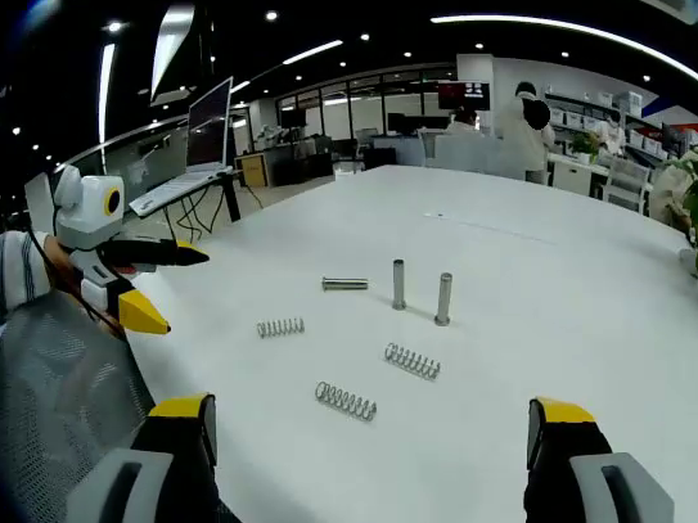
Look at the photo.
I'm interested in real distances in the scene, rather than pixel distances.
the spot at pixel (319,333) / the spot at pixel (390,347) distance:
8.0 cm
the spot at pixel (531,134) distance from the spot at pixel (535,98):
38.4 cm
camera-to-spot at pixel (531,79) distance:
365.6 cm
